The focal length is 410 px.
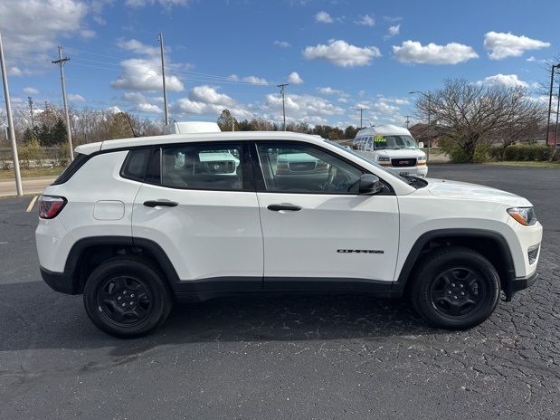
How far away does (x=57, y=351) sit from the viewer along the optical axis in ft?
11.4

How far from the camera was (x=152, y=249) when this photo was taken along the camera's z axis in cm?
343

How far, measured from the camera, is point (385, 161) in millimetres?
16813

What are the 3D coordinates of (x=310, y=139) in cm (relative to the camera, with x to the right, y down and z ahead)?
(27, -61, 358)

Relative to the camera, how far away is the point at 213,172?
140 inches

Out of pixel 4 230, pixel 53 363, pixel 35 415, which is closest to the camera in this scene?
pixel 35 415

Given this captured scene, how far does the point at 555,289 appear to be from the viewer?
4.51 m

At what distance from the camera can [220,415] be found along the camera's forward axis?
2582 mm

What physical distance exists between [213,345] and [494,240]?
2515 mm

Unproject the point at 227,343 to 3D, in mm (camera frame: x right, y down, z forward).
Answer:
(-450, 1144, 3511)

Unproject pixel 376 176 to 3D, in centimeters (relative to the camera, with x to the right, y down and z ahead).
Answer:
(80, -27, 337)

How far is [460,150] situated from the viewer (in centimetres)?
3799

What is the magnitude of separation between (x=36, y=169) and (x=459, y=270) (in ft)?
129

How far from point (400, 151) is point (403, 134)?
7.26 feet

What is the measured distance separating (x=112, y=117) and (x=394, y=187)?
52.0 m

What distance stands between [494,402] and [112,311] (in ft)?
9.97

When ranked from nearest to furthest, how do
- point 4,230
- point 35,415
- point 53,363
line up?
point 35,415 → point 53,363 → point 4,230

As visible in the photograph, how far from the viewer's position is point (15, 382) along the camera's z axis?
9.91ft

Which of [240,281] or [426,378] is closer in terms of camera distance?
[426,378]

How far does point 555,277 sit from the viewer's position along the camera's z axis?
16.0 ft

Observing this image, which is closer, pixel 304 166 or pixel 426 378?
pixel 426 378

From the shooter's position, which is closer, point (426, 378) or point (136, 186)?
point (426, 378)

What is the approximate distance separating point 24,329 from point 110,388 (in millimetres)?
1570
